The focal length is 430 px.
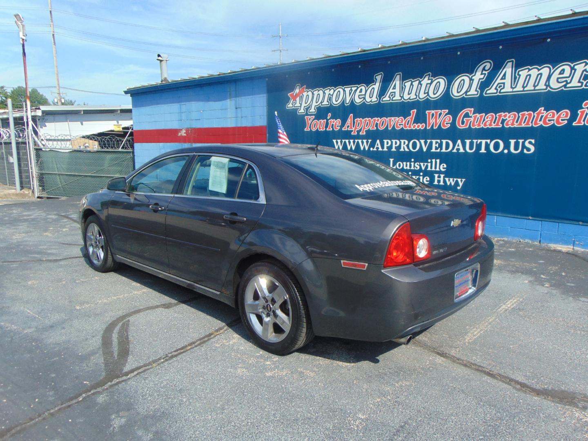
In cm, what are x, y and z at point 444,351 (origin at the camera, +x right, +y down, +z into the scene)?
(118, 103, 338)

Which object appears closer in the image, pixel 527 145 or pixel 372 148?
pixel 527 145

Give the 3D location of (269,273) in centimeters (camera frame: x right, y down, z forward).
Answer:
(-19, 40, 325)

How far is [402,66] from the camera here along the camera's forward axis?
25.3 feet

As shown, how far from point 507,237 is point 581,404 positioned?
473 cm

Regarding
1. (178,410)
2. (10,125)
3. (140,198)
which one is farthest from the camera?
(10,125)

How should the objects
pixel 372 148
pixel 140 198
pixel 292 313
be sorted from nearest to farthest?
pixel 292 313 → pixel 140 198 → pixel 372 148

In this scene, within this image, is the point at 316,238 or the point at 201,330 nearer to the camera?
the point at 316,238

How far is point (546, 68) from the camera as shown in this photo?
20.7 feet

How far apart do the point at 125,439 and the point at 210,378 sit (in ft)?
2.34

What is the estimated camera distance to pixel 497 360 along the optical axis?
3234 mm

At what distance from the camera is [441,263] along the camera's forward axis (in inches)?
118

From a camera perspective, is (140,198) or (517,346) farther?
(140,198)

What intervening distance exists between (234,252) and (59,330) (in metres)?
1.75

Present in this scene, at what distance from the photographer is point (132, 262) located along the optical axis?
4.73m

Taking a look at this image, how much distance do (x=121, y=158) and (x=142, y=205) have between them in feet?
32.6

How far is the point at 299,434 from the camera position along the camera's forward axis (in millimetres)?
2443

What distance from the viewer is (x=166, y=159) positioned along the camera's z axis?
455 cm

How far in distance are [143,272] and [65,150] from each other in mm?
10906

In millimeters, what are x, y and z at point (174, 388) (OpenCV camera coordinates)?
(-801, 1128, 2895)

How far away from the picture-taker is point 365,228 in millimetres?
2801

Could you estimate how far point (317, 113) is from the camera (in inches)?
361

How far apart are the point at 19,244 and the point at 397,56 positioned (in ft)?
23.5
